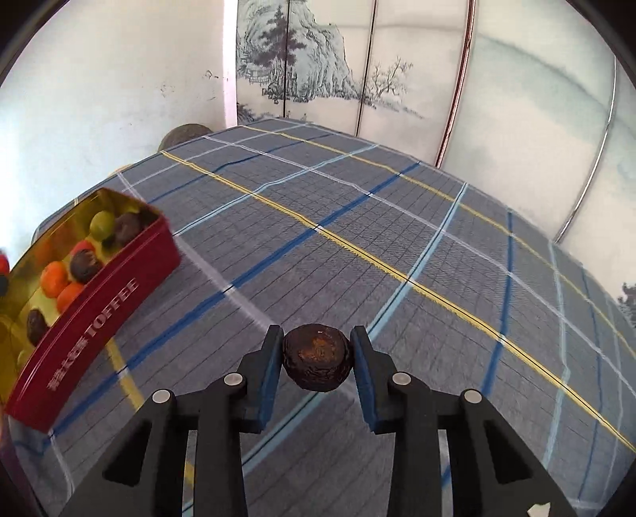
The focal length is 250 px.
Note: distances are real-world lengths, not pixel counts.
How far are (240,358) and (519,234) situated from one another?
0.425 m

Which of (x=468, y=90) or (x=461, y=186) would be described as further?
(x=468, y=90)

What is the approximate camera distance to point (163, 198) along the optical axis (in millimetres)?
277

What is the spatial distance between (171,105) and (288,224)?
5.341 feet

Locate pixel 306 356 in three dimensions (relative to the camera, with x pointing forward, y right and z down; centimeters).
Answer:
(10.4, -0.4, 3.8)

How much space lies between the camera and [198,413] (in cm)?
6.4

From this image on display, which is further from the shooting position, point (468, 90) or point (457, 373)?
point (468, 90)

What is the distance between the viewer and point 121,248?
197 mm

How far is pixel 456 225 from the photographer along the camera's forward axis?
282mm

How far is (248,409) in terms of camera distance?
2.66 inches

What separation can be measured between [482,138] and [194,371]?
0.851m

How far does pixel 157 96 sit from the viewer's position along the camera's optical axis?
0.997 meters

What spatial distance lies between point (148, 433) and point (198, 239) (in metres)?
0.205

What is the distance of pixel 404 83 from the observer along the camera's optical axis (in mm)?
665

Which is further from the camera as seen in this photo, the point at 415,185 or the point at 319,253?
the point at 415,185

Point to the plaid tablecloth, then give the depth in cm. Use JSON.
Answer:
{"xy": [397, 223], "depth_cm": 26.8}

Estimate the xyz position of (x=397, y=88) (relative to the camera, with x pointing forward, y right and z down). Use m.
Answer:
(0.708, 0.309, -0.692)

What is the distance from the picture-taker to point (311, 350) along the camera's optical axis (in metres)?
0.105
